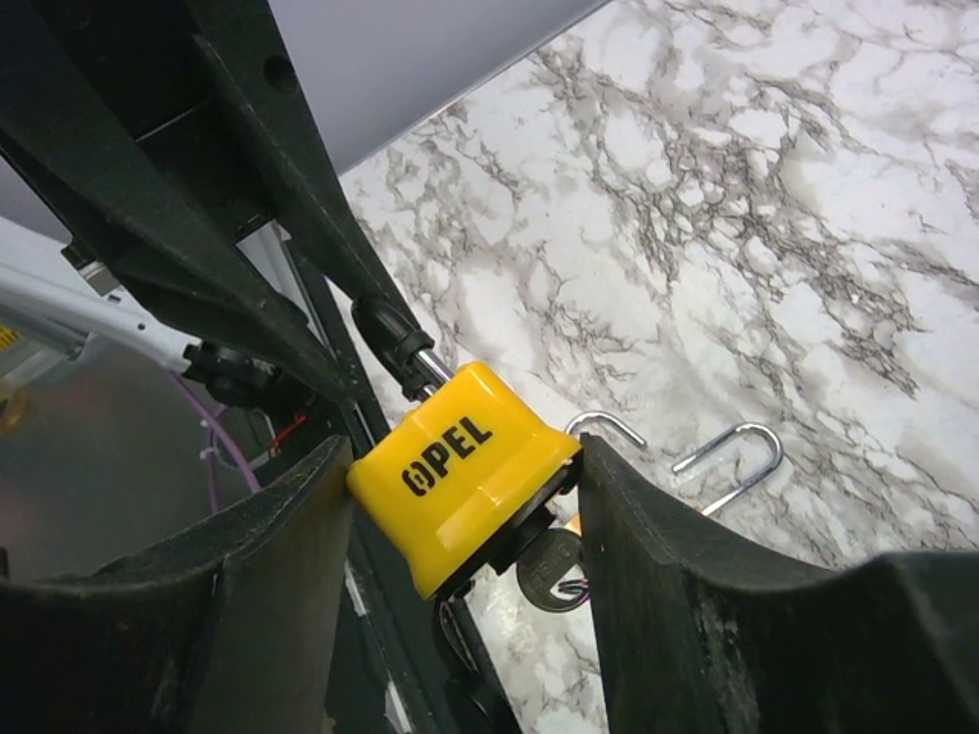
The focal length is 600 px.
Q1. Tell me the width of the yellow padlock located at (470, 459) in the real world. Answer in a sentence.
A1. Measured across, the yellow padlock located at (470, 459) comes to 4.1 cm.

